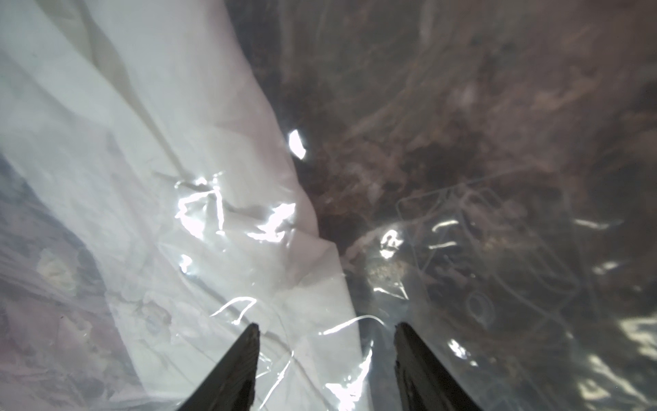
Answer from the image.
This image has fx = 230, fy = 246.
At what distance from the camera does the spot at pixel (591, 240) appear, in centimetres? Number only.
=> 7.5
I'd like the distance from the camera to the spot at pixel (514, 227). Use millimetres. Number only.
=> 82
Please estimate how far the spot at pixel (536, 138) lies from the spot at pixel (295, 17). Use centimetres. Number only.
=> 9.2
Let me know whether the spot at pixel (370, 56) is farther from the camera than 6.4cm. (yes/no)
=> Yes
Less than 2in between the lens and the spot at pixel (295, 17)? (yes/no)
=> No
